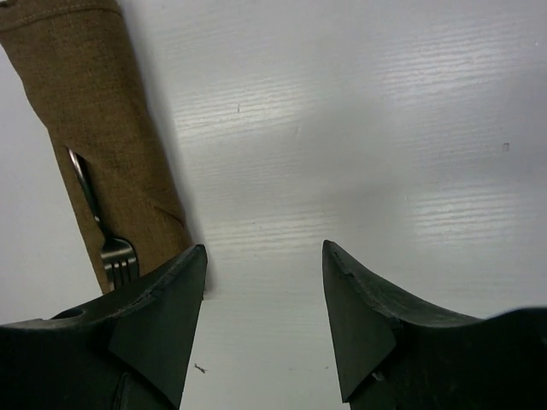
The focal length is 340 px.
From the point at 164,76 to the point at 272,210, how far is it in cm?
11.9

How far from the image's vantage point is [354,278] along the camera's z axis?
10.0 centimetres

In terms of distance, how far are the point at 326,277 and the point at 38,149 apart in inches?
10.50

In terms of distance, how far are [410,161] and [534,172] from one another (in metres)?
0.070

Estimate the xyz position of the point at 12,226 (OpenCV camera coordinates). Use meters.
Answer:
(-0.240, 0.018, 0.305)

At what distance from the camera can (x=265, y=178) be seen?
23.6cm

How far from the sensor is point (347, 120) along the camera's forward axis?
0.698 ft

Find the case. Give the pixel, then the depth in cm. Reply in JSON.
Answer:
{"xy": [102, 146], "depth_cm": 22.8}

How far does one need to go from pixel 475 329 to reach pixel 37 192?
338 mm

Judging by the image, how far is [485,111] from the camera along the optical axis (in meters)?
0.194

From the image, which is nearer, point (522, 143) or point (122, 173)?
point (522, 143)

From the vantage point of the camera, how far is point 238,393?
0.971 feet

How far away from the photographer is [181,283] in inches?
4.37

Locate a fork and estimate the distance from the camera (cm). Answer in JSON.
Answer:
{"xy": [116, 248], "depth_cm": 26.0}

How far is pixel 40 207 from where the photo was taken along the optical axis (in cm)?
29.1

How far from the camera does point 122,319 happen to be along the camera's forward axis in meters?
0.070

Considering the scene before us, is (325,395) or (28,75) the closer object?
(28,75)

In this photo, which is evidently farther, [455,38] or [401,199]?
[401,199]

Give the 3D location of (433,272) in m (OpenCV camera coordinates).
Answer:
(0.107, 0.044, 0.227)
